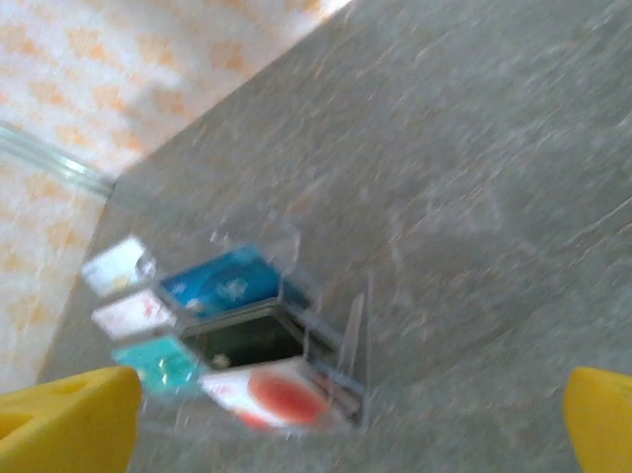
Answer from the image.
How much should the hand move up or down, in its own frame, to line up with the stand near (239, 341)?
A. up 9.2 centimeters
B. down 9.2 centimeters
B.

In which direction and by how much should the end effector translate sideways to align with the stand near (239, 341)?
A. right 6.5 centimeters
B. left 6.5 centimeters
B.

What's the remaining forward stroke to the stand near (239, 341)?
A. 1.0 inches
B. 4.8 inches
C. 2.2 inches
B.

